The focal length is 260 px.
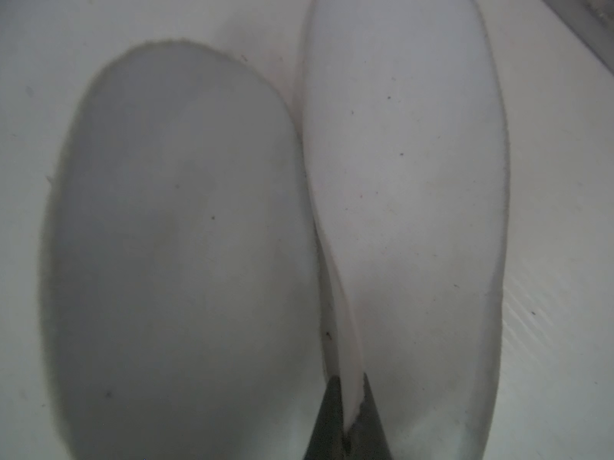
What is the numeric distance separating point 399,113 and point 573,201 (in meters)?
0.08

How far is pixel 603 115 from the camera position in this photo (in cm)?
10.4

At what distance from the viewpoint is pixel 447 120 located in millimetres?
107

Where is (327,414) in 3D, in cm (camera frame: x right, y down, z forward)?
(0.6, 4.7, 6.9)

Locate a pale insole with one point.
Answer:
(403, 199)

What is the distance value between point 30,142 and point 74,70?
4.0 cm

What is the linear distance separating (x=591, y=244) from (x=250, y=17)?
17.8cm

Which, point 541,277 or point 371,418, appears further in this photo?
point 541,277

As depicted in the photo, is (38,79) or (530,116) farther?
(38,79)

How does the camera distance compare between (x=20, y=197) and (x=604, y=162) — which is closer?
(x=604, y=162)

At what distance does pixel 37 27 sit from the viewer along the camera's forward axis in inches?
5.70

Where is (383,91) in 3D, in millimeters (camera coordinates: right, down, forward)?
(31, -52, 104)

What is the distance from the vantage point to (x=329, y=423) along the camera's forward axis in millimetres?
66

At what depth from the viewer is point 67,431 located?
12.6cm

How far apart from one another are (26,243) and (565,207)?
0.25 m

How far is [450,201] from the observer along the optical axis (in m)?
0.11

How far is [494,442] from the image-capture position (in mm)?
100

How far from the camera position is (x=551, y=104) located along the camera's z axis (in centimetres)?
10.7
